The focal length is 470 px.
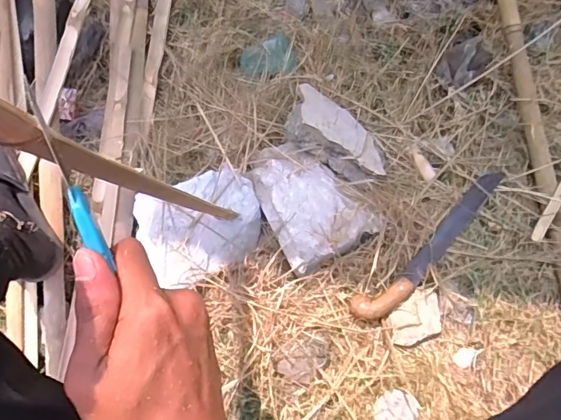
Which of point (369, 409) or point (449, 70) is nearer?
point (369, 409)

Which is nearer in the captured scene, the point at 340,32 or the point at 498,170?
the point at 498,170

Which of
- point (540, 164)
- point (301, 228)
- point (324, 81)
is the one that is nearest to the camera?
point (301, 228)

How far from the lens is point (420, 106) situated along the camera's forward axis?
79.2 cm

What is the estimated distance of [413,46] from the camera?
0.83m

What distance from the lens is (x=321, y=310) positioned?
707mm

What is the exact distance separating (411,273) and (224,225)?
288mm

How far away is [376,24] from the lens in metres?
0.90

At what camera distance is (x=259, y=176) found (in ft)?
2.35

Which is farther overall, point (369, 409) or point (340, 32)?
point (340, 32)

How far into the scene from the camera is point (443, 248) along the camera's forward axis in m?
0.71

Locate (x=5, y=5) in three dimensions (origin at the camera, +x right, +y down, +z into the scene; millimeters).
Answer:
(-416, -309, 711)

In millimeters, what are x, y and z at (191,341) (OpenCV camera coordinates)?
(-45, 67, 238)

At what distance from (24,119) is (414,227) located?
2.052 ft

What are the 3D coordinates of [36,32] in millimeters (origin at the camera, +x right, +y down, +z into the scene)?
(-373, -272, 717)

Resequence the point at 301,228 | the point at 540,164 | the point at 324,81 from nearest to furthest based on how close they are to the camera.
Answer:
the point at 301,228 < the point at 540,164 < the point at 324,81

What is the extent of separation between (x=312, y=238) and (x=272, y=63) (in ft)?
1.02

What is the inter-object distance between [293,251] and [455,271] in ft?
0.84

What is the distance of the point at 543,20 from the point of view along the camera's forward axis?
2.764ft

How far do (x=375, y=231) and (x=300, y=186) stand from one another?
130 millimetres

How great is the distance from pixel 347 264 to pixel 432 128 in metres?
0.28

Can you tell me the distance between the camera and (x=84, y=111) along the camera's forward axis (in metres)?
0.80

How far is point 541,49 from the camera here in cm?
83.2
